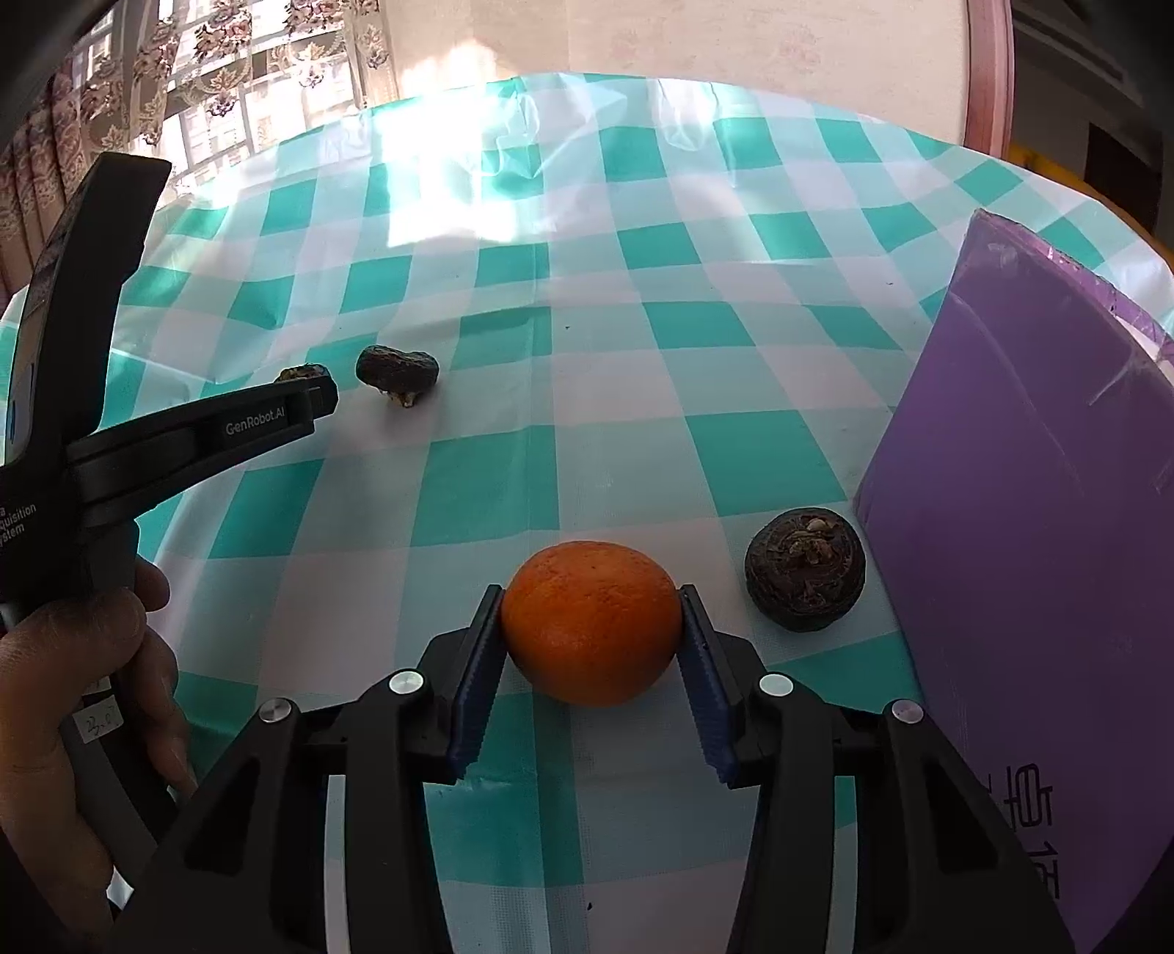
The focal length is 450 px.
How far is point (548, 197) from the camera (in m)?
0.336
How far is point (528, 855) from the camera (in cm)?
8.8
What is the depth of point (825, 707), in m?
0.064
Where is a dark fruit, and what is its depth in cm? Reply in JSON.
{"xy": [805, 561], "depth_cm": 12.0}
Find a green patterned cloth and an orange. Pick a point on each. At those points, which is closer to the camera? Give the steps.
Green patterned cloth: at (674, 296), depth ≈ 27.6 cm
Orange: at (588, 614), depth ≈ 9.3 cm
Depths: 9.3 < 27.6
Answer: orange
